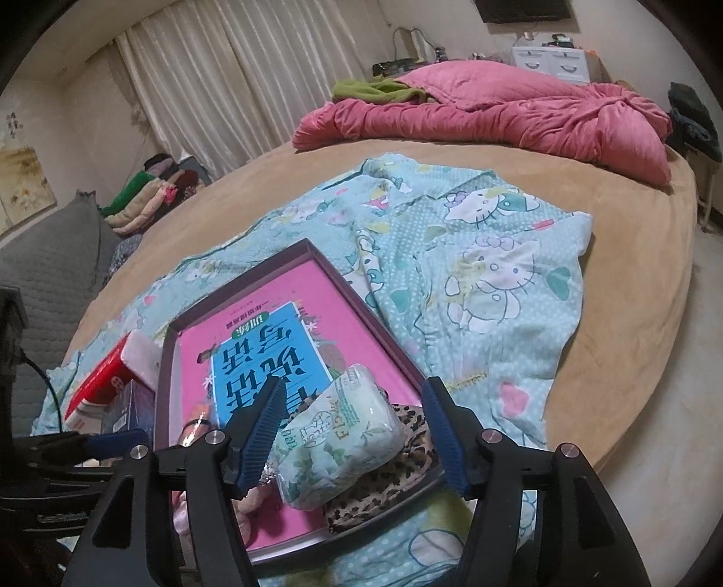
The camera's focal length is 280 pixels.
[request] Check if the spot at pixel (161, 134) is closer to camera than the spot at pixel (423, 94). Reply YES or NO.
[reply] NO
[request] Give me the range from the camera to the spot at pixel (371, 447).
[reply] 112 millimeters
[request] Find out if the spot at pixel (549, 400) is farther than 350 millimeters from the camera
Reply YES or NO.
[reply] NO
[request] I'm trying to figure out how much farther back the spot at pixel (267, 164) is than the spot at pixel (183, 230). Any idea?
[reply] 289 millimeters
